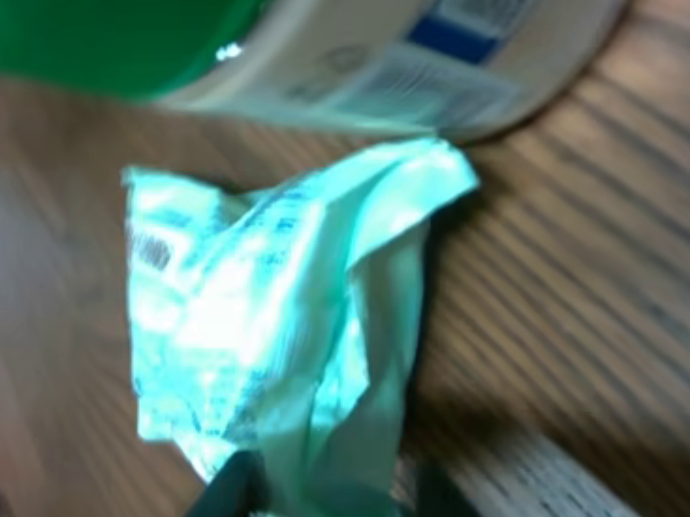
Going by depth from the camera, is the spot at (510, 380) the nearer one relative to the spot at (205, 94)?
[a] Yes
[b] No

[b]

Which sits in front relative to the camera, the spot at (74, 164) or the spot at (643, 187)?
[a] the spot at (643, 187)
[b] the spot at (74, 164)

[a]

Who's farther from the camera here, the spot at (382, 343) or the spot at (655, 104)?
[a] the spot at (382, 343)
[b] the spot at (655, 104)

[a]

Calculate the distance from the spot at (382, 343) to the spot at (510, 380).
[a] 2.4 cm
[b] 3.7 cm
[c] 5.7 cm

[a]

